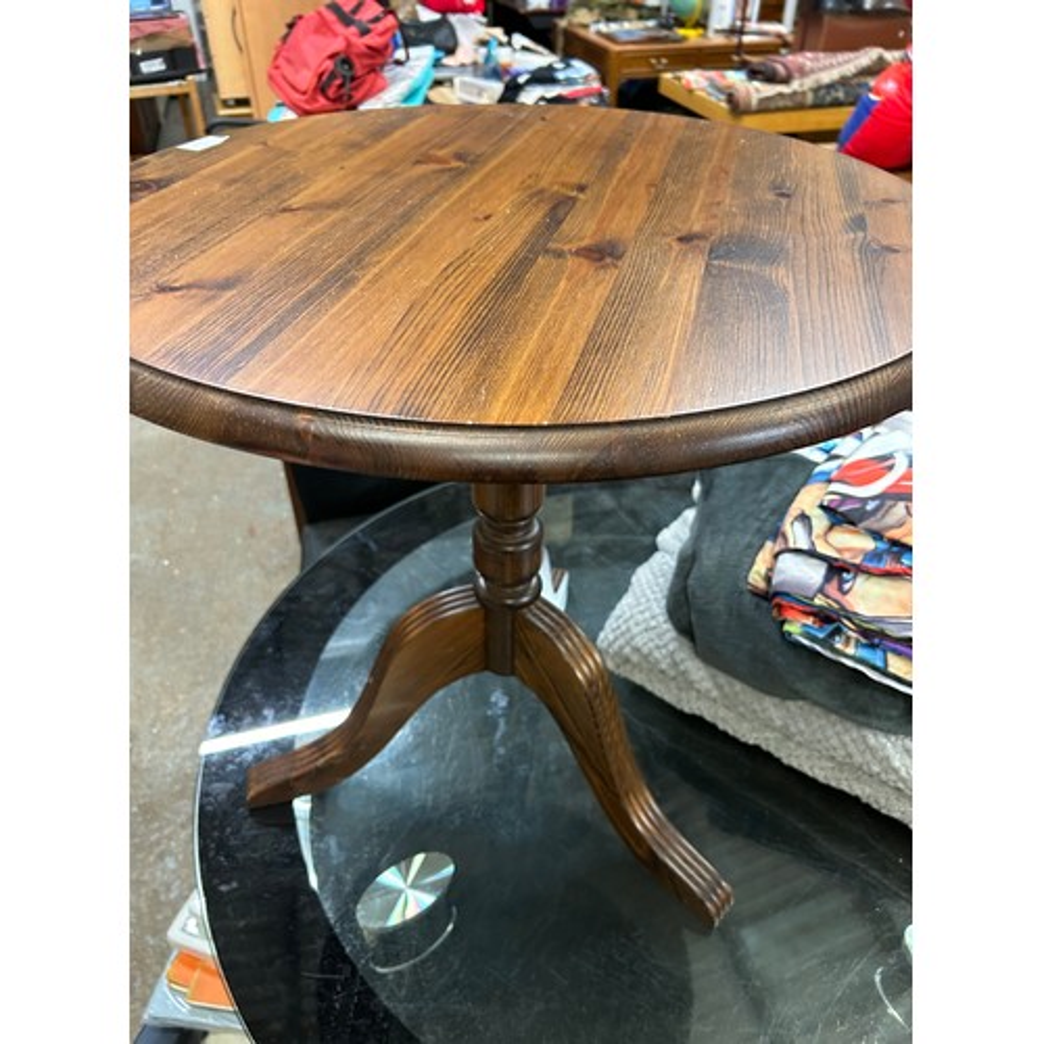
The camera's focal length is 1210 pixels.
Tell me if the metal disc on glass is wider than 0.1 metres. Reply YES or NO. NO
